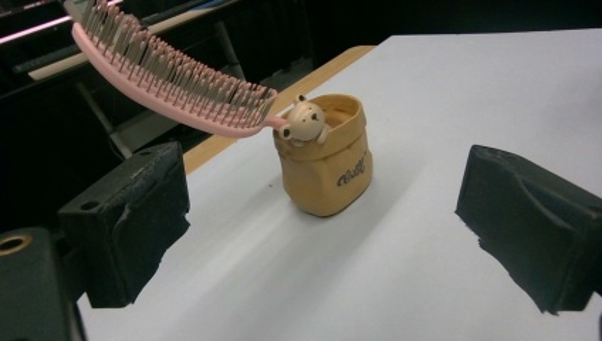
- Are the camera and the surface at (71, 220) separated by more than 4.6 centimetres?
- yes
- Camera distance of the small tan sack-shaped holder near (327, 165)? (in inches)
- It's about 9.4 inches away.
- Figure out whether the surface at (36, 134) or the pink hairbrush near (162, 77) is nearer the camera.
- That would be the pink hairbrush near (162, 77).
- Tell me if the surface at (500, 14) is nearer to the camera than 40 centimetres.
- no
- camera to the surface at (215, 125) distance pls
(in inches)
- Around 7.1 inches.
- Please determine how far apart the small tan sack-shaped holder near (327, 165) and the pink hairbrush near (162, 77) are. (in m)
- About 0.129 metres, straight-line.
